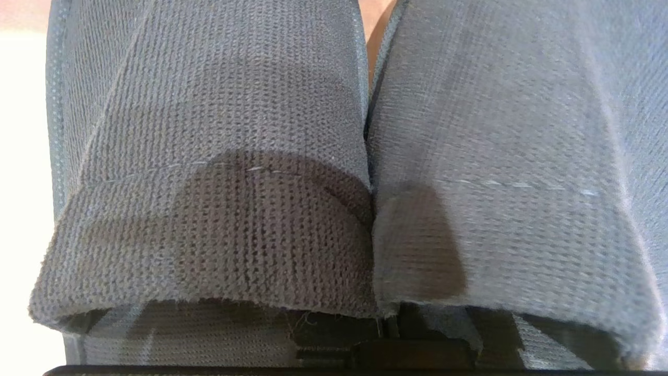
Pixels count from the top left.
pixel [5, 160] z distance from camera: 0.17 m.
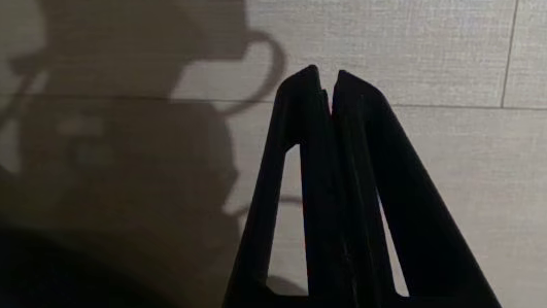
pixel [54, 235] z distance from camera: 0.53 m.
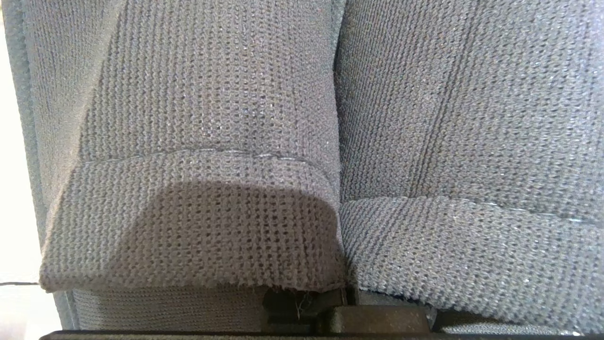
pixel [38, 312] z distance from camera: 0.40 m.
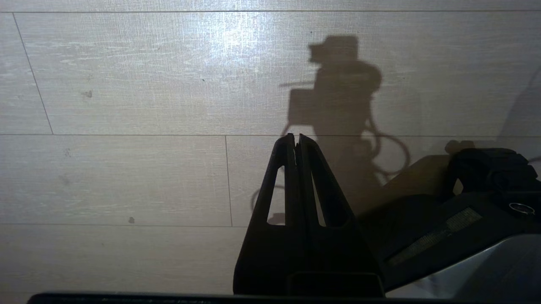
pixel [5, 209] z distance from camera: 0.55 m.
